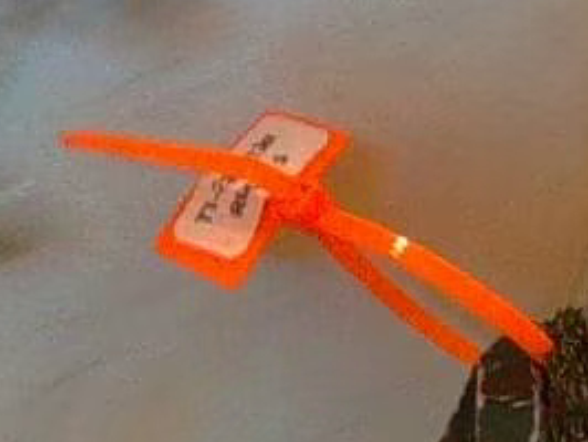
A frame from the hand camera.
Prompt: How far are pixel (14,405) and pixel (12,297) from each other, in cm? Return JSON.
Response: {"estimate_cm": 1.9}

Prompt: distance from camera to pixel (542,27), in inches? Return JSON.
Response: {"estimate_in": 4.3}

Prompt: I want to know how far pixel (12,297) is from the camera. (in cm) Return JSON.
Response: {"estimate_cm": 13.5}

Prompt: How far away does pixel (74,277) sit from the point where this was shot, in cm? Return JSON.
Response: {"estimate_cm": 13.2}

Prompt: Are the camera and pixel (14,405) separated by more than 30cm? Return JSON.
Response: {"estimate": false}

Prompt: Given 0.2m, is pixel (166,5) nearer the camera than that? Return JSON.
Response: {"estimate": true}

